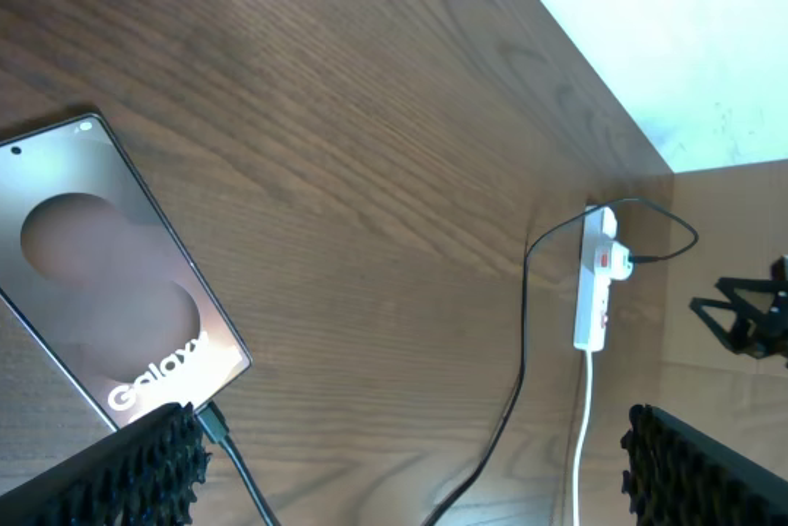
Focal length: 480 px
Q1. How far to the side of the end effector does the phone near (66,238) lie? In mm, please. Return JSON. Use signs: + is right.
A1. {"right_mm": -168}

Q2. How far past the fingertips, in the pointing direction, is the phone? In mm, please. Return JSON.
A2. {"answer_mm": 134}

